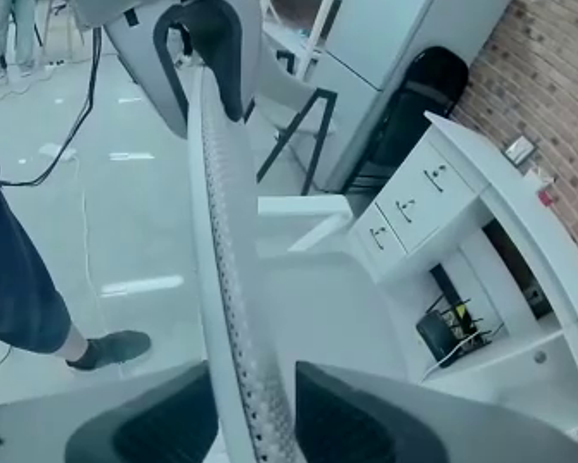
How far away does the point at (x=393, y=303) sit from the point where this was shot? About 122.7 cm from the camera.
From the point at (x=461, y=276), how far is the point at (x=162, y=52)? That's roughly 156.7 cm.
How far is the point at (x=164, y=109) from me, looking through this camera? I'd say 15.3 cm.
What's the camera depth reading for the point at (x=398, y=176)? The depth is 107.8 cm.
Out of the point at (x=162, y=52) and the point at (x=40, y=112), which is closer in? the point at (x=162, y=52)
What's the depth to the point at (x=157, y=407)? Around 6.0 cm.
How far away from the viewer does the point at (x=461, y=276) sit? Close to 127.8 cm.
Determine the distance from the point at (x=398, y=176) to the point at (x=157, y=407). Close to 117.4 cm.
